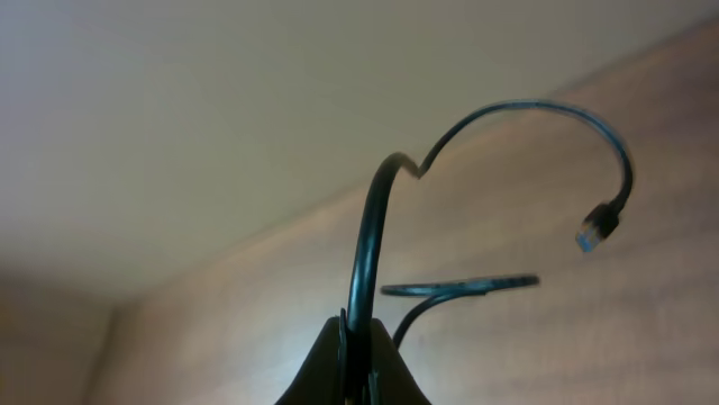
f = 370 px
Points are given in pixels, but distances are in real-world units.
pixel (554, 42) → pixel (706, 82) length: 16 centimetres
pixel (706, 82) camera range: 39 centimetres
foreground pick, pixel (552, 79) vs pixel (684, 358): Pixel (684, 358)
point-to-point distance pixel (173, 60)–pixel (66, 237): 48 centimetres
